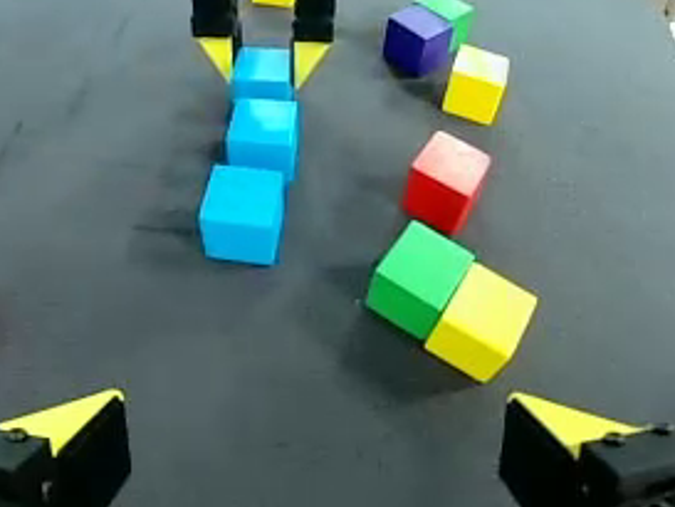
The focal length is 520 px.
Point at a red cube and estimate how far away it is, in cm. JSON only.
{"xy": [451, 169], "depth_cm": 22.7}
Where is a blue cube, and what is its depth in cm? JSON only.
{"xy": [243, 206], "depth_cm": 21.0}
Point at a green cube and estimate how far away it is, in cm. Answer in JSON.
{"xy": [419, 275], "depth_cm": 19.4}
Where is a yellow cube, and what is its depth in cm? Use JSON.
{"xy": [483, 322], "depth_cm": 18.3}
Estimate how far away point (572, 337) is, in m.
0.210
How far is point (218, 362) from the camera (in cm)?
19.9
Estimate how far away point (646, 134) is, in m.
0.298
